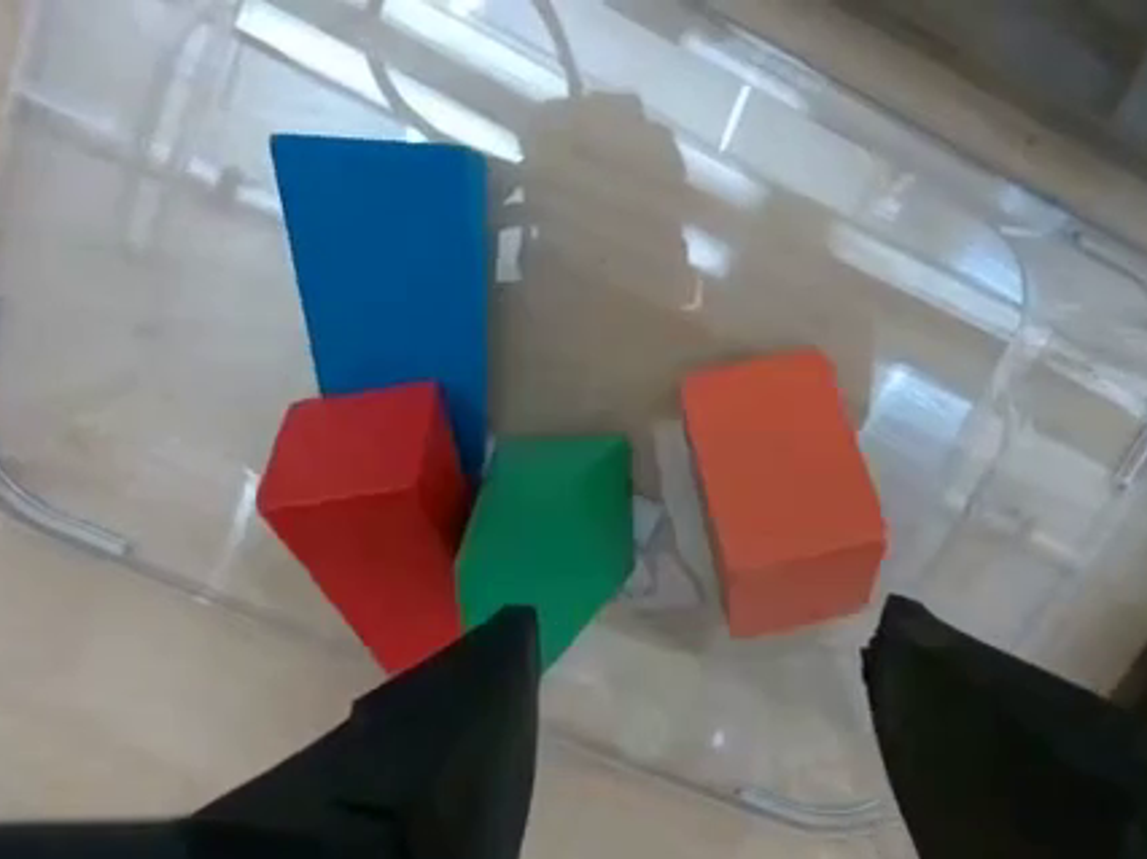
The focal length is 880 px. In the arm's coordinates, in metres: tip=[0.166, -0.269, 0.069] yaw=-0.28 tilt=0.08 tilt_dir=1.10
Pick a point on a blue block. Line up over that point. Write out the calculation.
Blue block: pixel (380, 197)
Where the gripper would land: (668, 475)
Gap right in the picture ≈ -0.050 m
Gap up in the picture ≈ 0.054 m
Picture right, in the arm's axes = (cos(yaw), sin(yaw)) = (cos(-0.28), sin(-0.28)) = (0.961, -0.276)
Picture up, in the arm's axes = (-sin(yaw), cos(yaw)) = (0.276, 0.961)
Move = gap right × picture right + gap up × picture up = -0.050 × (0.961, -0.276) + 0.054 × (0.276, 0.961) = (-0.033, 0.066) m
Goal = tip + move = (0.166, -0.269) + (-0.033, 0.066) = (0.133, -0.203) m
Distance to move = √((-0.033)² + 0.066²) = 0.074 m
Lined up before moving (within 0.02 m)? 0.074 ≥ 0.02, so no
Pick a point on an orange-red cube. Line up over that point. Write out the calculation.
Orange-red cube: pixel (787, 483)
Where the gripper would land: (668, 475)
Gap right in the picture ≈ 0.019 m
Gap up in the picture ≈ 0.007 m
Picture right, in the arm's axes = (cos(yaw), sin(yaw)) = (cos(-0.28), sin(-0.28)) = (0.961, -0.276)
Picture up, in the arm's axes = (-sin(yaw), cos(yaw)) = (0.276, 0.961)
Move = gap right × picture right + gap up × picture up = 0.019 × (0.961, -0.276) + 0.007 × (0.276, 0.961) = (0.020, 0.001) m
Goal = tip + move = (0.166, -0.269) + (0.020, 0.001) = (0.186, -0.268) m
Distance to move = √(0.020² + 0.001²) = 0.02002 m
Lined up before moving (within 0.02 m)? 0.02002 ≥ 0.02, so no
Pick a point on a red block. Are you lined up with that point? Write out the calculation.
Red block: pixel (362, 494)
Where the gripper would land: (668, 475)
Gap right in the picture ≈ -0.052 m
Gap up in the picture ≈ 0.009 m (measured parallel to the ground, though from here the point appears below the landing spot)
Picture right, in the arm's axes = (cos(yaw), sin(yaw)) = (cos(-0.28), sin(-0.28)) = (0.961, -0.276)
Picture up, in the arm's axes = (-sin(yaw), cos(yaw)) = (0.276, 0.961)
Move = gap right × picture right + gap up × picture up = -0.052 × (0.961, -0.276) + 0.009 × (0.276, 0.961) = (-0.047, 0.023) m
Goal = tip + move = (0.166, -0.269) + (-0.047, 0.023) = (0.119, -0.246) m
Distance to move = √((-0.047)² + 0.023²) = 0.052 m
Lined up (within 0.02 m)? 0.052 ≥ 0.02, so no
